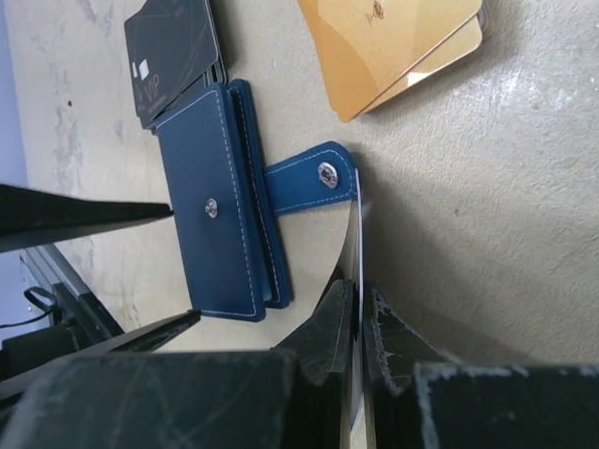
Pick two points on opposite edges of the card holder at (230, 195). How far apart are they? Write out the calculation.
Physical span ≈ 10.0 cm
Edge pixels: (241, 80), (286, 306)
Apparent span = √((286 − 241)² + (306 − 80)²) = 230 px
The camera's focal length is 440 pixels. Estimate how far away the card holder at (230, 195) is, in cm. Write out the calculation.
Distance = focal length × physical span ÷ apparent span = 440 × 10.0 ÷ 230 = 19.1 cm
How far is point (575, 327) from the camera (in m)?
0.11
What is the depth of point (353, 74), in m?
0.13
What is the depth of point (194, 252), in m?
0.22
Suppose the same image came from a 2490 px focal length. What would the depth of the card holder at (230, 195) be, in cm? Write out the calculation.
Distance = focal length × physical span ÷ apparent span = 2490 × 10.0 ÷ 230 = 108.3 cm
